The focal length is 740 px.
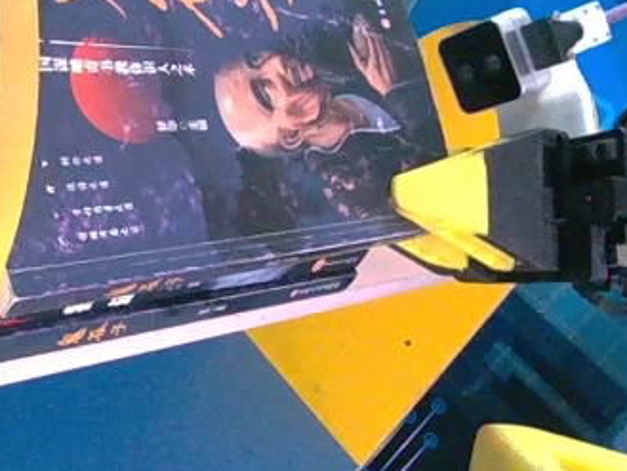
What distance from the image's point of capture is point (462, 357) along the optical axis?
2.933ft

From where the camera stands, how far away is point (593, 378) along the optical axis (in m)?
0.809

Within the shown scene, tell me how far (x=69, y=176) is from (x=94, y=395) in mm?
421

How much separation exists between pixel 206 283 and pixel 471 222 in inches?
4.31

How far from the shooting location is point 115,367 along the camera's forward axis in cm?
63.7

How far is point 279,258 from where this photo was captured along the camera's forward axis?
0.274 meters

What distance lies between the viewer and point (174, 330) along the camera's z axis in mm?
286

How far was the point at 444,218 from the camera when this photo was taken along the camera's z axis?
0.310 m

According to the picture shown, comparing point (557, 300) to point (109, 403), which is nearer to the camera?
point (109, 403)

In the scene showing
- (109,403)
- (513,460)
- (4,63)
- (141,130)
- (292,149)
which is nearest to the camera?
(513,460)

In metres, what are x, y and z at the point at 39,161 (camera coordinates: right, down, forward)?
(-0.081, -0.022, 0.211)

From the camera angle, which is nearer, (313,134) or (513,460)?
(513,460)

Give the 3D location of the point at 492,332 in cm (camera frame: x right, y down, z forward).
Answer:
(19.7, 10.7, 87.1)

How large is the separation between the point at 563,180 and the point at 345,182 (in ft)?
0.334

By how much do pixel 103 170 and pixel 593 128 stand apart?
0.852 ft

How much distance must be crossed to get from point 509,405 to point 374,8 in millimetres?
617

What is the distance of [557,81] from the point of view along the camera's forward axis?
0.368 m

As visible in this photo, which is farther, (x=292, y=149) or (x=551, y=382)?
(x=551, y=382)

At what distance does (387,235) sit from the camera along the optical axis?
31.0cm

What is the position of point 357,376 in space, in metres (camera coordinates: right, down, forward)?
(0.039, 0.130, 0.711)

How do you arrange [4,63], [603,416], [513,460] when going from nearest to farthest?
[513,460] < [4,63] < [603,416]

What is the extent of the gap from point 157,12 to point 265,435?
0.495 metres

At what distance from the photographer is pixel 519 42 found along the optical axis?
35.5cm
